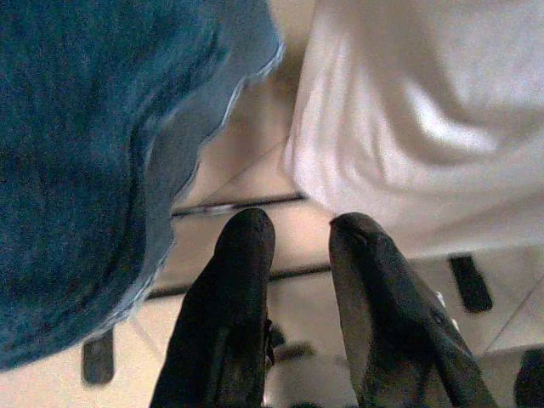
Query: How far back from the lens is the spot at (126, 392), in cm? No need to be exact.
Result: about 58 cm
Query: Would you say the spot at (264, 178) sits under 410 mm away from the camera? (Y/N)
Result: N
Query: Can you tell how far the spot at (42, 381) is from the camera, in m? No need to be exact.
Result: about 0.57 m
